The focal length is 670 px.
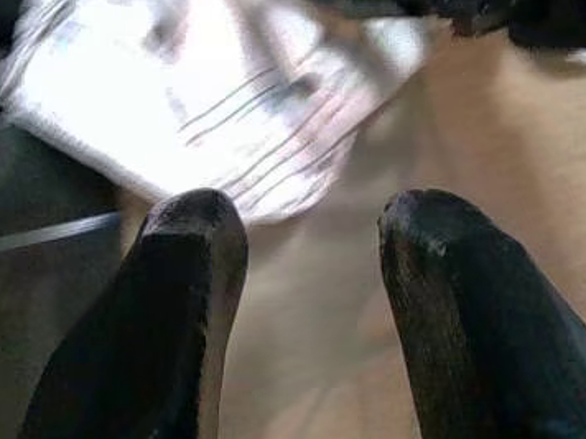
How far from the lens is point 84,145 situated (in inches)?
9.54

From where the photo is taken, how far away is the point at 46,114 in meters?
0.239

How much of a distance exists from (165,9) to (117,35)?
2.1 centimetres

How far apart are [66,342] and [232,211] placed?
0.109 feet

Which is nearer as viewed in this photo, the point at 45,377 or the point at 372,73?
the point at 45,377

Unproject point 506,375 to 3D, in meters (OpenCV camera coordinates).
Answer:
(0.019, 0.014, 0.063)

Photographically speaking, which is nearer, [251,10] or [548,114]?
[251,10]

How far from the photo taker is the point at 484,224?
82mm

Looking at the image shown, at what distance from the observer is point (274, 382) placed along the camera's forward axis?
34.0 centimetres

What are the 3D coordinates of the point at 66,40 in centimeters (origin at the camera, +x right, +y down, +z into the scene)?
(-8.4, -6.7, 24.1)

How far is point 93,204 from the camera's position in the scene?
10.59 inches

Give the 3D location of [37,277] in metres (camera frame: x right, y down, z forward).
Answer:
(-0.106, 0.024, 0.275)

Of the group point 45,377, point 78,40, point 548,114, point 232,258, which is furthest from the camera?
point 548,114

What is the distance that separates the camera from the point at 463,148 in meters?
0.329

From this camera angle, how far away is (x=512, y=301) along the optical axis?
0.069 meters

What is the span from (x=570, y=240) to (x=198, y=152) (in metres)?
0.244

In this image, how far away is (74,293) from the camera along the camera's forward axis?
0.932 feet

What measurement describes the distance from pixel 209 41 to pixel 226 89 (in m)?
0.020

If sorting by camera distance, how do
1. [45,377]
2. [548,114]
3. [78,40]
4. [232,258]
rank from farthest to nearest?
[548,114], [78,40], [232,258], [45,377]

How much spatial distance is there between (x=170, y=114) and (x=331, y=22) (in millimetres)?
71

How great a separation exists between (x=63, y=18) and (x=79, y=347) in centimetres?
20.7

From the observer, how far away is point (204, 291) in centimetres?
7.0

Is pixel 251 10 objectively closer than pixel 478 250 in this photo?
No
